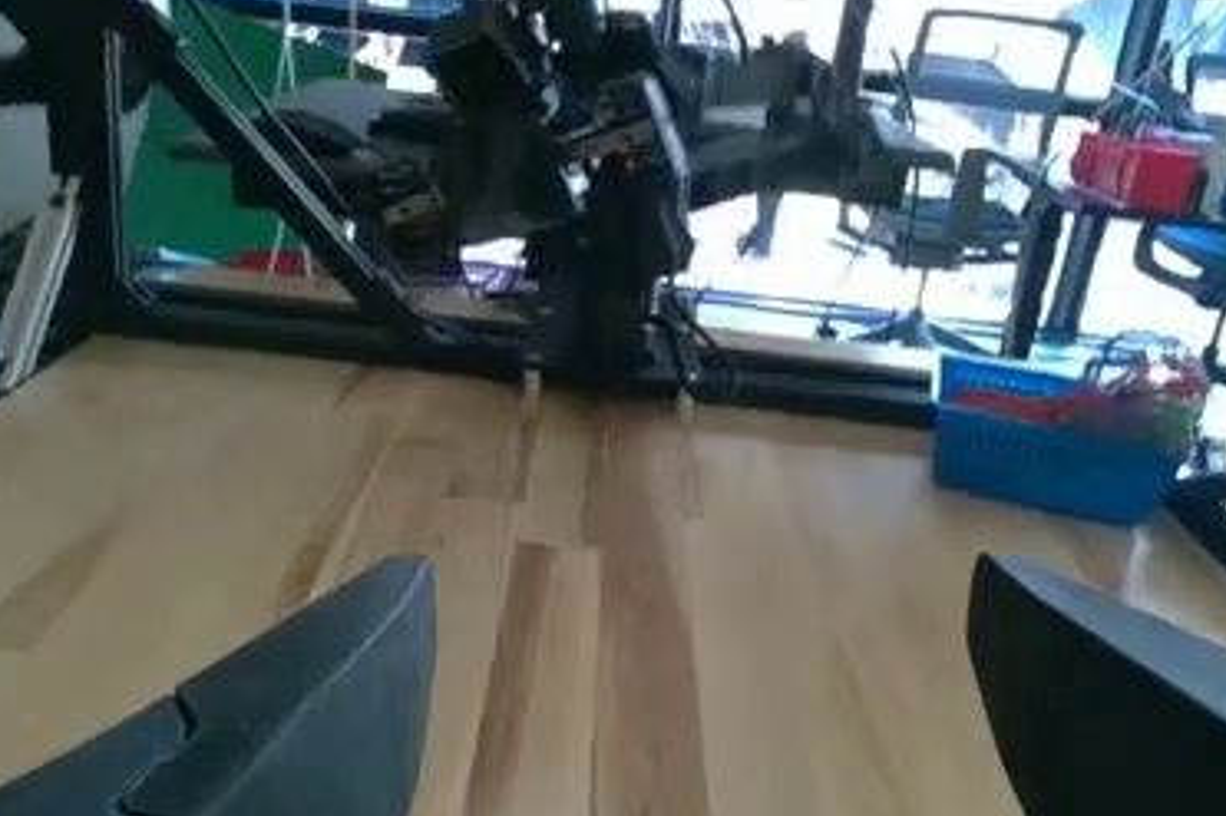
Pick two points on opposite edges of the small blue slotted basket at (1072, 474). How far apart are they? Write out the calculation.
True size ≈ 14.6 cm
Opposite edges: (937, 416), (1179, 472)
Size in the image = √((1179 - 937)² + (472 - 416)²) = 248 px
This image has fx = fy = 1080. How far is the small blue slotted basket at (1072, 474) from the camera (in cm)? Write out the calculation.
Distance from the camera = focal length × true size / size in the image = 1080 × 14.6 / 248 = 63.6 cm
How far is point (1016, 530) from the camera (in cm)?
64.1
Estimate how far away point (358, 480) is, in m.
0.595
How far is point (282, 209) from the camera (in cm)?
73.7
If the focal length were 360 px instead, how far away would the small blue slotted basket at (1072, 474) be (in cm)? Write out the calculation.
Distance from the camera = focal length × true size / size in the image = 360 × 14.6 / 248 = 21.2 cm
